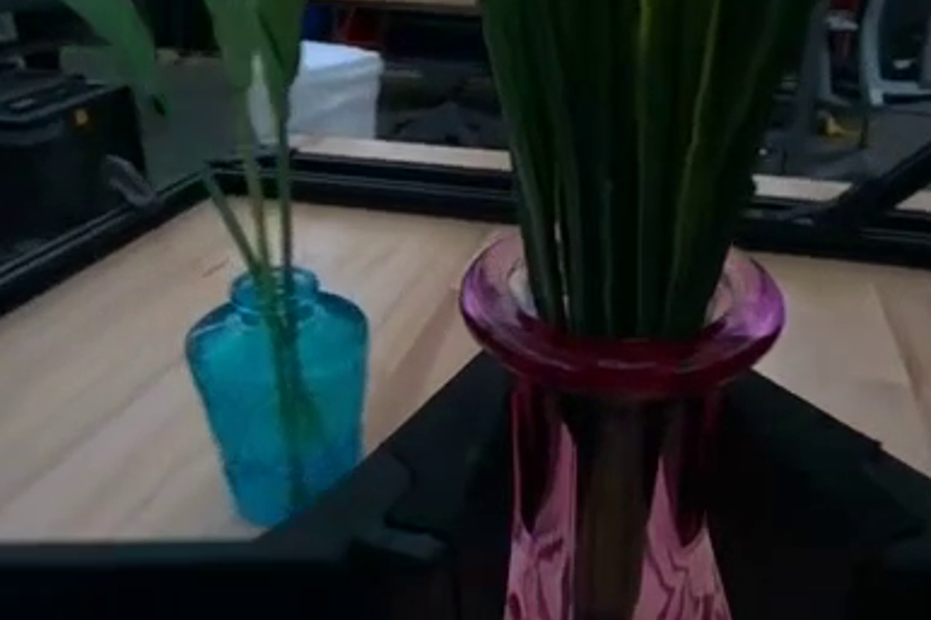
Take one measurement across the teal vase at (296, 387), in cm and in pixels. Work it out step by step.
True span ≈ 6.2 cm
Edges: (208, 416), (364, 366)
Apparent span = √((364 - 208)² + (416 - 366)²) = 164 px
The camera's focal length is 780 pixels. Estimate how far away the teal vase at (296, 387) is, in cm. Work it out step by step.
Distance from the camera = focal length × true span / apparent span = 780 × 6.2 / 164 = 29.5 cm
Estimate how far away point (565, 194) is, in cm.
7.9
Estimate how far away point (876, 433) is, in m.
0.385
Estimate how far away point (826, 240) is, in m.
0.568
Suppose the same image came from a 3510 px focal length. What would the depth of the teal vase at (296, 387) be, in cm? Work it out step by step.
Distance from the camera = focal length × true span / apparent span = 3510 × 6.2 / 164 = 132.7 cm
